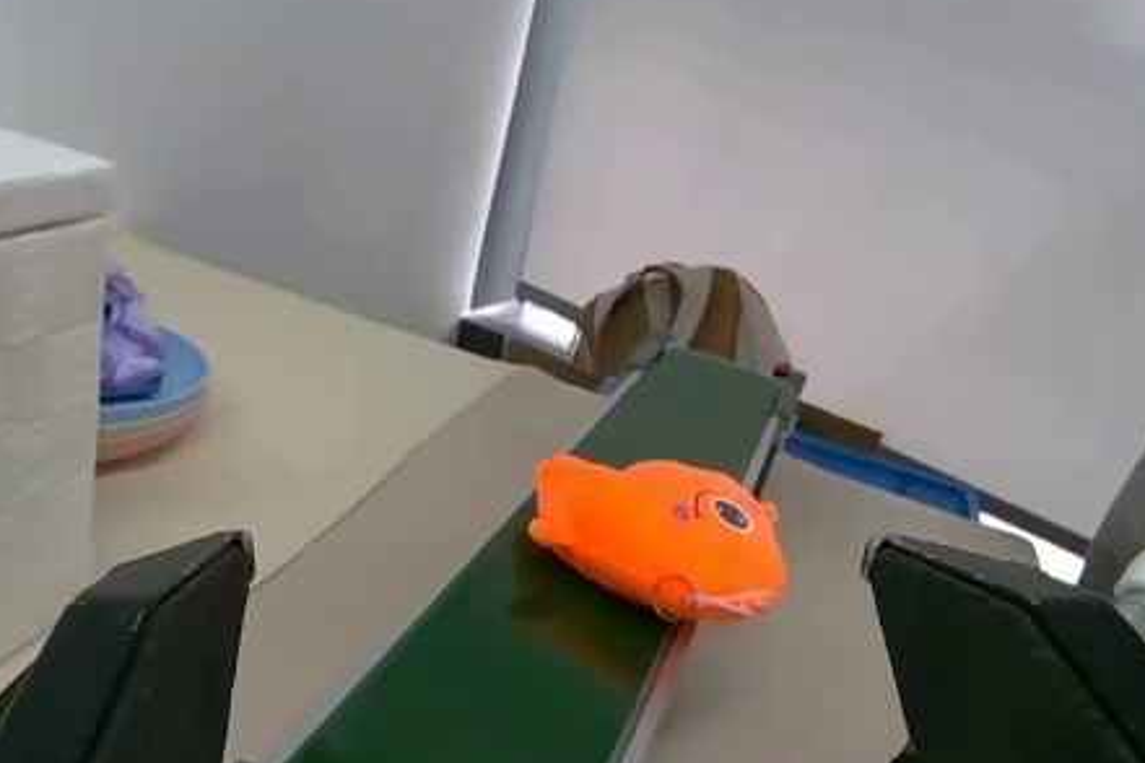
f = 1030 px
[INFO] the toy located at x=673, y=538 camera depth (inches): 14.2
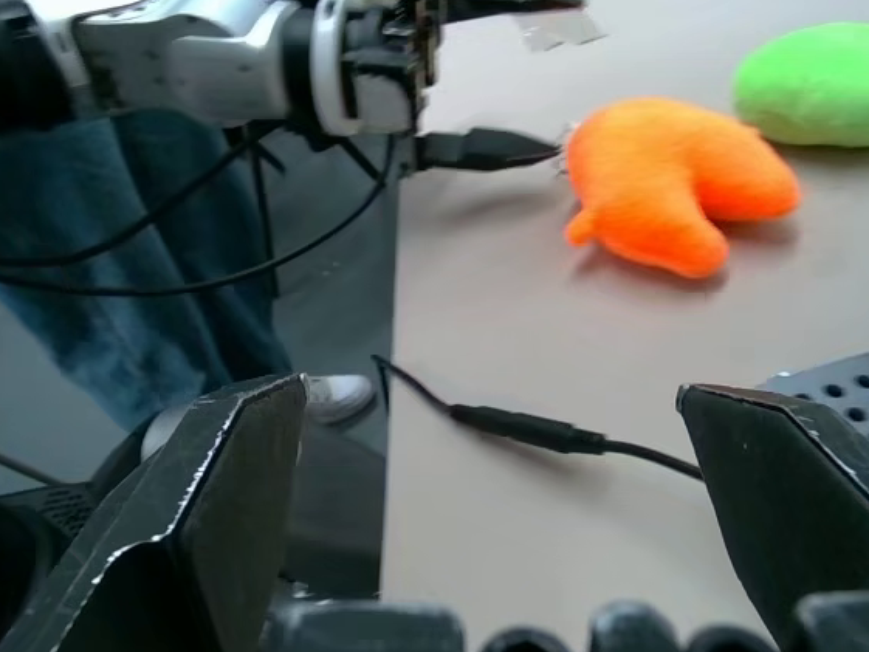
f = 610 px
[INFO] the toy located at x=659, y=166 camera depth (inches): 10.9
